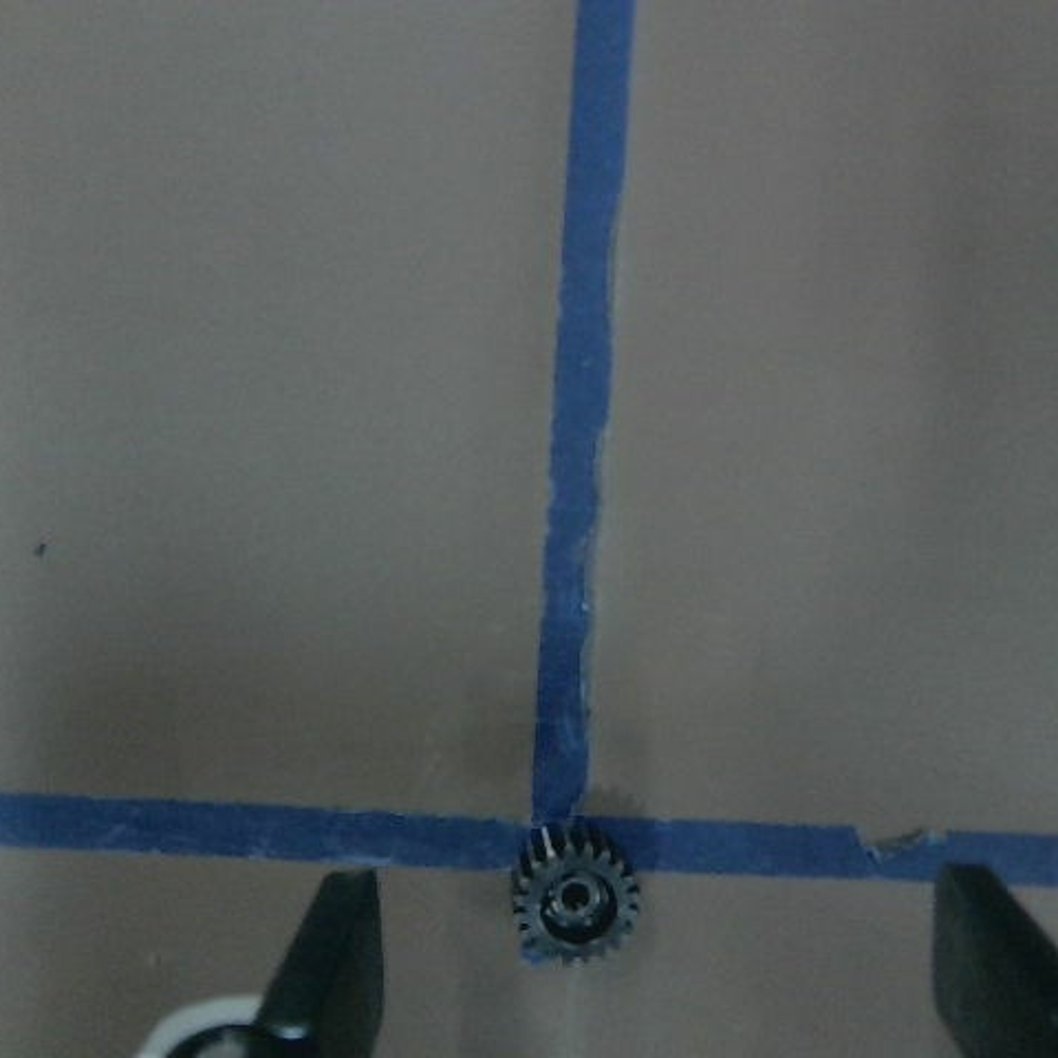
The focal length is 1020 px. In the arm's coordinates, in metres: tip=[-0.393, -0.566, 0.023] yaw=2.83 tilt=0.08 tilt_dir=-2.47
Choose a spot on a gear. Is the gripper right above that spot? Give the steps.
Gear: pixel (574, 882)
Going straight down, the gripper lands at: (635, 841)
Error right in the image ≈ -0.011 m
Error up in the image ≈ -0.006 m
Image right, in the arm's axes = (cos(yaw), sin(yaw)) = (cos(2.83), sin(2.83)) = (-0.952, 0.307)
Image up, in the arm's axes = (-sin(yaw), cos(yaw)) = (-0.307, -0.952)
Move = error right × image right + error up × image up = -0.011 × (-0.952, 0.307) + (-0.006) × (-0.307, -0.952) = (0.012, 0.002) m
Target = tip + move = (-0.393, -0.566) + (0.012, 0.002) = (-0.381, -0.564) m
Length of the move = √(0.012² + 0.002²) = 0.012 m
Lined up (within 0.02 m)? 0.012 < 0.02, so yes
